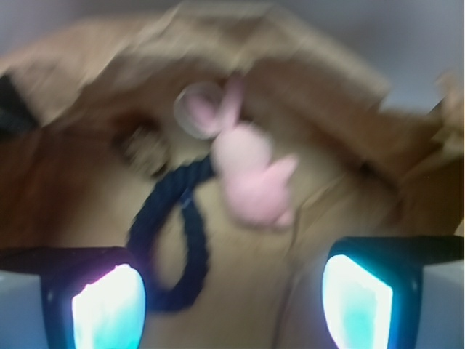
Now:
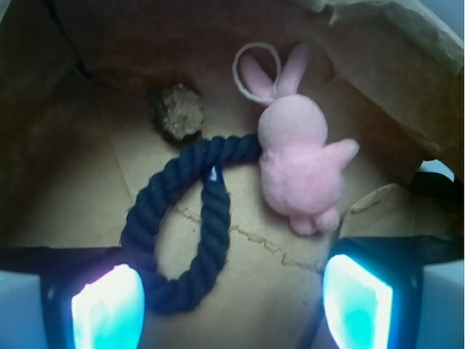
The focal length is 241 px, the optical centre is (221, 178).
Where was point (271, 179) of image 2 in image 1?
[231, 200]
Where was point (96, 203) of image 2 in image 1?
[98, 240]
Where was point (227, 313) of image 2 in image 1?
[219, 301]
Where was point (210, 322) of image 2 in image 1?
[208, 310]
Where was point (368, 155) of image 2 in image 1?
[317, 148]
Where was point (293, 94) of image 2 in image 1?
[233, 129]
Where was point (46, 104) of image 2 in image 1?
[31, 169]
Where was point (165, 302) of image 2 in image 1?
[169, 307]
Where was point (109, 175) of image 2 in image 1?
[102, 214]
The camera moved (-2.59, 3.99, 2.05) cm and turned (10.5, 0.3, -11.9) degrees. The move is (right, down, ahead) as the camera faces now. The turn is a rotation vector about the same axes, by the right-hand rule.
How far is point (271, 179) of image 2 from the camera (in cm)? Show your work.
In image 1: (231, 200)
Lens distortion: small
Corrected for the turn = (231, 200) rotated by (-10.5, -0.3, 11.9) degrees = (220, 247)
Shift in y = 247 − 179 = 68 px
Pixels from centre = 247 − 178 = 69 px
Depth = (focal length × move down − pixels from centre × move ahead) / shift = (241 × 3.99 − 69 × 2.05) / 68 = (961.59 − 141.45) / 68 = 820.14 / 68 = 12.1 cm
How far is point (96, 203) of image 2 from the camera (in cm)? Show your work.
In image 1: (98, 240)
Lens distortion: small
Corrected for the turn = (98, 240) rotated by (-10.5, -0.3, 11.9) degrees = (74, 260)
Shift in y = 260 − 203 = 57 px
Pixels from centre = 260 − 178 = 82 px
Depth = (focal length × move down − pixels from centre × move ahead) / shift = (241 × 3.99 − 82 × 2.05) / 57 = (961.59 − 168.1) / 57 = 793.49 / 57 = 13.9 cm
